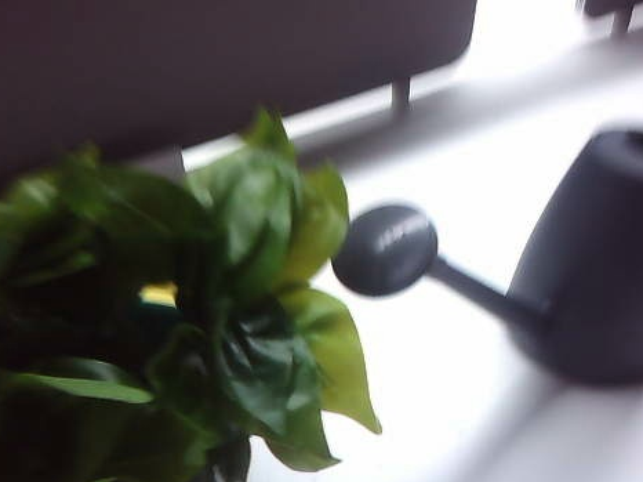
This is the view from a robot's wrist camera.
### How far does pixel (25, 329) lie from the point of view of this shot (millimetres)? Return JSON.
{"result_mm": 232}

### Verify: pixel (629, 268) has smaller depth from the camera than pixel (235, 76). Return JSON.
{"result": true}

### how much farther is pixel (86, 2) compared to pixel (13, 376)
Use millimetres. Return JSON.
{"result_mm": 370}

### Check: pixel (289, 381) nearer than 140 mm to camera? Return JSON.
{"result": false}

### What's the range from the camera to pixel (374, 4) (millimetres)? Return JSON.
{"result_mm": 722}

